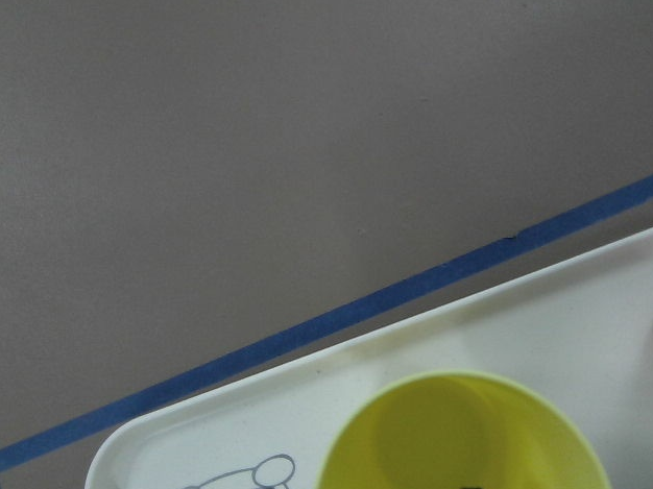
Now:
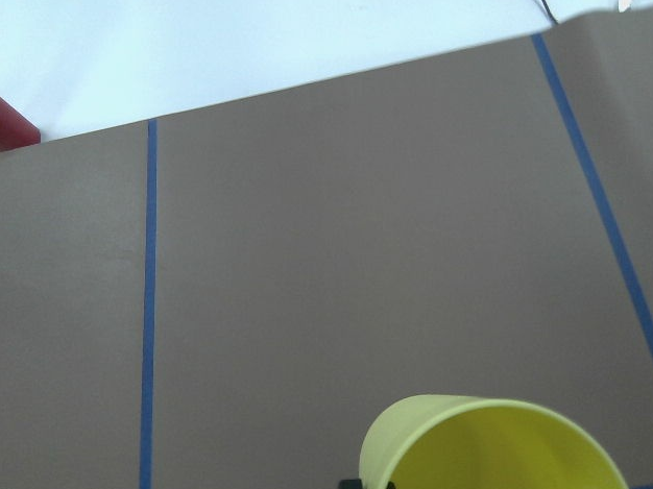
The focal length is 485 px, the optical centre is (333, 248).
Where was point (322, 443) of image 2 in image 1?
[217, 237]
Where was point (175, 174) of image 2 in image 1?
out of view
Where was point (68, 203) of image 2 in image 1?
out of view
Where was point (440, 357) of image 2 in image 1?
[371, 63]
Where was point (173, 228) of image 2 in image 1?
out of view
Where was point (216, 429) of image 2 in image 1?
[47, 263]
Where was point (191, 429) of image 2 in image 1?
[8, 274]
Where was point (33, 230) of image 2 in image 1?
out of view
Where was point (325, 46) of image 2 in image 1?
out of view
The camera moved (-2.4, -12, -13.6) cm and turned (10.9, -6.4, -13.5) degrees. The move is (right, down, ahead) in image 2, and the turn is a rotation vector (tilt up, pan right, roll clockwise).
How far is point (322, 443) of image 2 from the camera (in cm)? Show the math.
Match in image 1: (217, 237)
Lens distortion: small
Corrected for the turn = (217, 237) rotated by (-10.9, 6.4, 13.5) degrees = (267, 308)
Parallax in y = 308 − 443 = -135 px
Pixels from centre = 308 − 248 = 60 px
Depth = (focal length × move down − pixels from centre × move ahead) / parallax = (485 × (-12) − 60 × (-13.6)) / (-135) = (-5820 − (-816)) / (-135) = -5004 / (-135) = 37.1 cm
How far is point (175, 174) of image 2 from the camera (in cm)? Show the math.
Match in image 1: out of view, so can't triangulate
Depth ≈ 48.3 cm
